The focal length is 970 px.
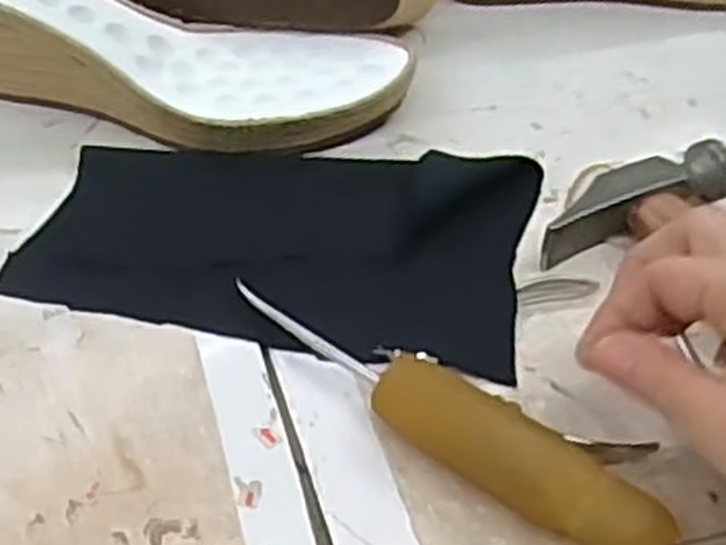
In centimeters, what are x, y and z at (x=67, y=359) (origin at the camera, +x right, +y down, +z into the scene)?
(-11.9, 3.5, 38.1)

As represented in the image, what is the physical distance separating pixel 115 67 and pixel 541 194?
0.213 meters

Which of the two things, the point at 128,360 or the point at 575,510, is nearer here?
the point at 575,510

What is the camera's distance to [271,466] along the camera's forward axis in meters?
0.353

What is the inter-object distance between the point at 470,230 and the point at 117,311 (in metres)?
0.159

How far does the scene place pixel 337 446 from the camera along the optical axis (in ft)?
1.183

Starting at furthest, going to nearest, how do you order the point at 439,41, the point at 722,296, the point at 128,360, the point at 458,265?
the point at 439,41, the point at 458,265, the point at 128,360, the point at 722,296

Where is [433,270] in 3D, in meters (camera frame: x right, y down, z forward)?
(0.029, -0.001, 0.427)

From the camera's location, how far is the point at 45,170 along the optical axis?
1.543 feet

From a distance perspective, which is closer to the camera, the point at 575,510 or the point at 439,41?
the point at 575,510

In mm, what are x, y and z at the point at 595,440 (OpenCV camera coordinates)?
(83, 61, 369)

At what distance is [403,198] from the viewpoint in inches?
17.92

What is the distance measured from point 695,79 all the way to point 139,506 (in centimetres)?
36.7

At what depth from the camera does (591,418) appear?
0.373m

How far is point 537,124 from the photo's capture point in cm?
51.0

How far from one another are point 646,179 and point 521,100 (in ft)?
0.343

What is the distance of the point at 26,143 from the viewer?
490 mm

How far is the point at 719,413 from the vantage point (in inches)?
11.65

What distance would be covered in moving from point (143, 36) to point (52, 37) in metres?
0.050

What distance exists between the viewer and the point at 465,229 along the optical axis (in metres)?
0.443

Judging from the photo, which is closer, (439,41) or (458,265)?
(458,265)

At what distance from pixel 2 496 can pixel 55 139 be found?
221 millimetres

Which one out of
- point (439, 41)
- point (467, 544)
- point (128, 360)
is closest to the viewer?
point (467, 544)
